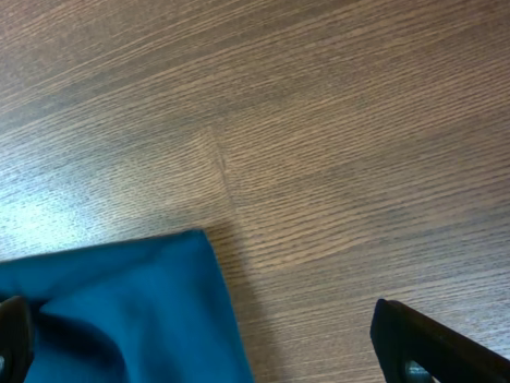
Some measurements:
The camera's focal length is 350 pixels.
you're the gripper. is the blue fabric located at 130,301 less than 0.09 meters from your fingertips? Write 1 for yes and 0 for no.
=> 0
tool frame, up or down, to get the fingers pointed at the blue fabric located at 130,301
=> down
